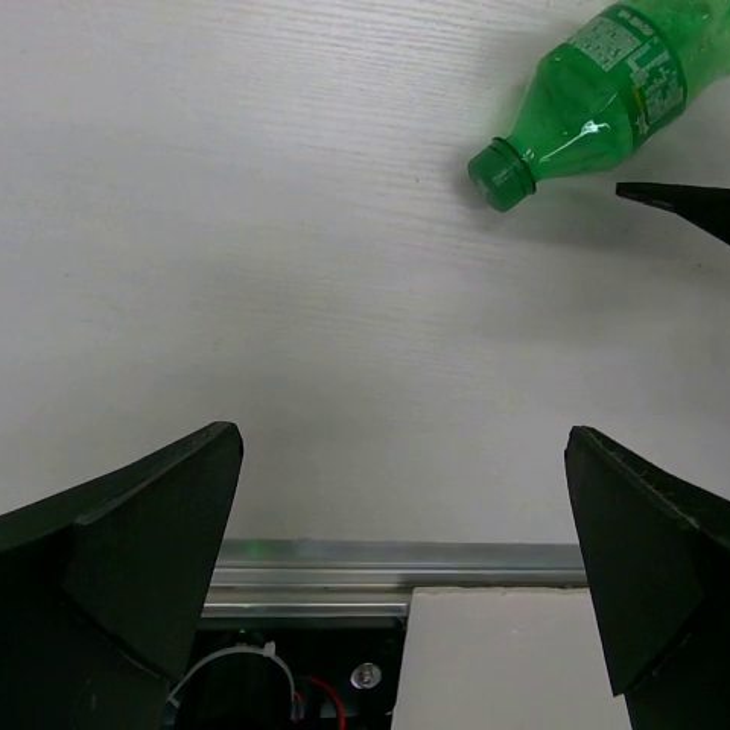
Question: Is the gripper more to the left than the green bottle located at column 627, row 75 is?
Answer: yes

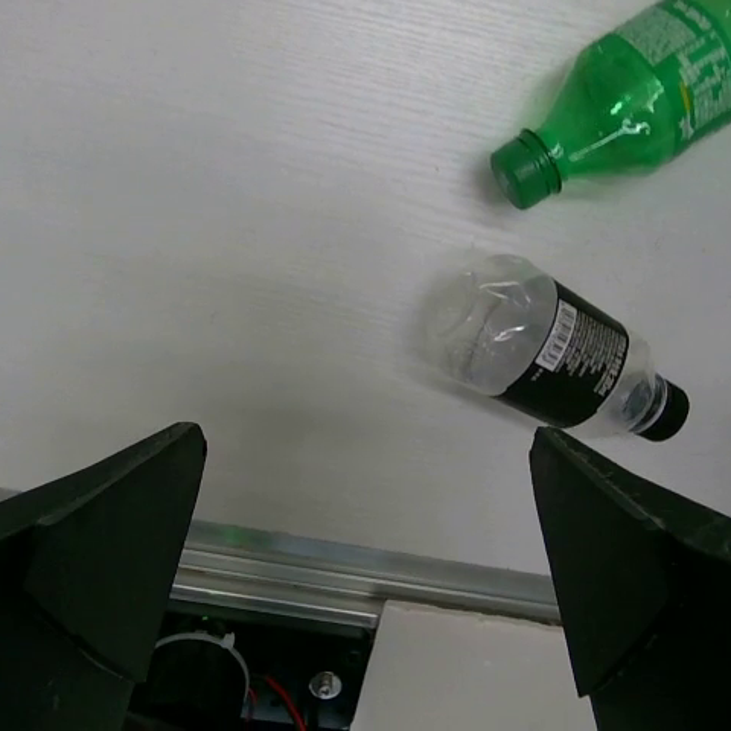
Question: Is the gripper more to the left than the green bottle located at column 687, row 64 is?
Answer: yes

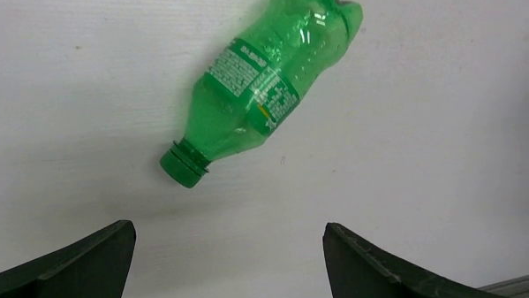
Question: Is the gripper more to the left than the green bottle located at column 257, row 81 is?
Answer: yes

